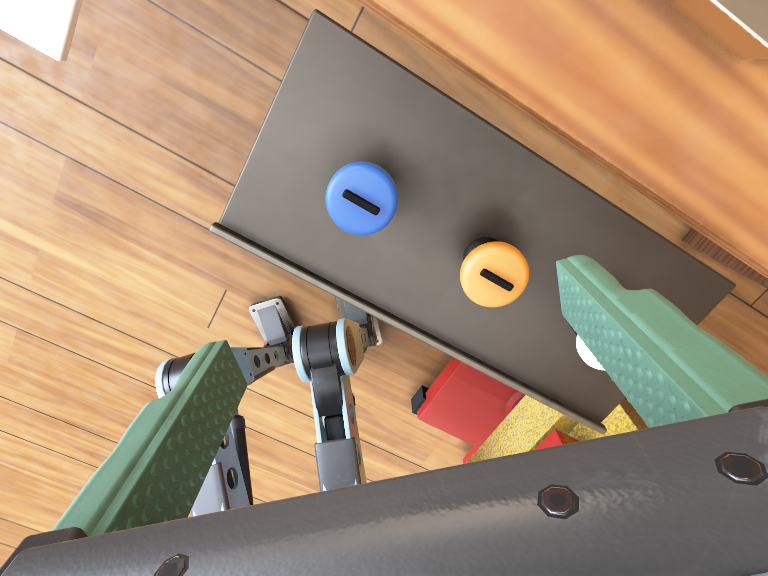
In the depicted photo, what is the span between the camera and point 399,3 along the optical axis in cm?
26.0

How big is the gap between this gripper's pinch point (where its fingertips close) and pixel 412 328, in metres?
0.162

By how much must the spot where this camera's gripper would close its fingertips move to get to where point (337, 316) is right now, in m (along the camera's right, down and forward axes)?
(-0.126, 0.063, 1.049)

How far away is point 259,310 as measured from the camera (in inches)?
45.96

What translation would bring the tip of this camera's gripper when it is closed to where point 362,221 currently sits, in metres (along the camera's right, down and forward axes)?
(-0.015, -0.050, 0.098)

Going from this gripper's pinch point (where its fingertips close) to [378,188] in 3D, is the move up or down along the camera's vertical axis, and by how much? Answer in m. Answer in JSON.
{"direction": "up", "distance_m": 0.066}

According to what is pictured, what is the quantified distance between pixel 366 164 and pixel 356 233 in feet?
0.125

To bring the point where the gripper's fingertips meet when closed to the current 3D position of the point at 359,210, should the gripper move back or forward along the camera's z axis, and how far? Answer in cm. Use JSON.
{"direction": "forward", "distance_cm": 9.6}

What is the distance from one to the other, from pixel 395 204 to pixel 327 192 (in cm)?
3.7

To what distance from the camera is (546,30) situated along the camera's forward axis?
265 mm

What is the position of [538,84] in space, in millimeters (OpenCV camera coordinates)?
(95, -125, 277)

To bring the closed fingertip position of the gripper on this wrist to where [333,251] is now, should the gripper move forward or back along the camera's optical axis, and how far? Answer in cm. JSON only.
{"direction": "forward", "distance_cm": 14.5}

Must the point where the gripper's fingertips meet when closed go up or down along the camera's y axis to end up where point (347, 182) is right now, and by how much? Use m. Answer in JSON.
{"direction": "up", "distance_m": 0.069}

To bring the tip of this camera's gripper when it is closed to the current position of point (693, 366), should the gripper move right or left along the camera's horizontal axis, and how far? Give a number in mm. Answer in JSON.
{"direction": "right", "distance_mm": 55}

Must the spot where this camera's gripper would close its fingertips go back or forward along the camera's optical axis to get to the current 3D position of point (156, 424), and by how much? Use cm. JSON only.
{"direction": "back", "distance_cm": 3.7}

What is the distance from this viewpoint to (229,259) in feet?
3.730

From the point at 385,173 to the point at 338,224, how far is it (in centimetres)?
3.8

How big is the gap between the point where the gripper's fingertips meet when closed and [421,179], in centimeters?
15.0

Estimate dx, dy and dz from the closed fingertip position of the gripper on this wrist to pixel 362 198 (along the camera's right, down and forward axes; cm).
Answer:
(-1.4, -6.1, 9.1)

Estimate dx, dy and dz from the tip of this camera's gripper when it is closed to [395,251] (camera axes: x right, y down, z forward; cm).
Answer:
(0.5, -3.7, 14.5)
